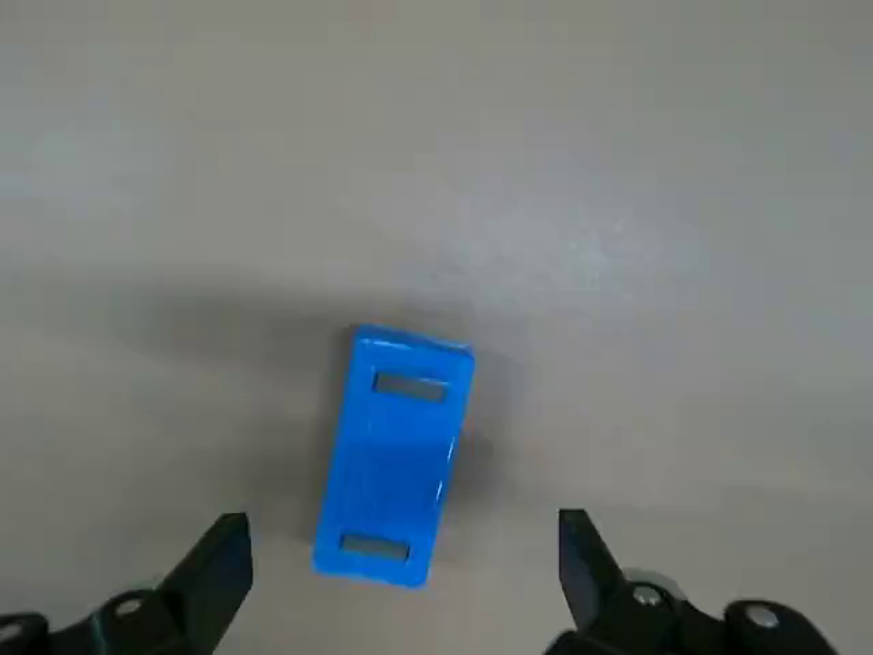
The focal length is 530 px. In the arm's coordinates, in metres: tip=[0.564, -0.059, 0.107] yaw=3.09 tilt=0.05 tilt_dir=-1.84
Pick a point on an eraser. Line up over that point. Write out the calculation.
Eraser: at (394, 457)
Where the gripper would land: (417, 448)
Offset right in the picture ≈ -0.010 m
Offset up in the picture ≈ -0.004 m
Picture right, in the arm's axes = (cos(yaw), sin(yaw)) = (cos(3.09), sin(3.09)) = (-0.999, 0.052)
Picture up, in the arm's axes = (-sin(yaw), cos(yaw)) = (-0.052, -0.999)
Move = offset right * picture right + offset up * picture up = -0.010 * (-0.999, 0.052) + (-0.004) * (-0.052, -0.999) = (0.010, 0.003) m
Target = tip + move = (0.564, -0.059) + (0.010, 0.003) = (0.574, -0.056) m
Length of the move = sqrt(0.010^2 + 0.003^2) = 0.010 m
Lined up to begin with (within 0.02 m)? 0.010 < 0.02, so yes
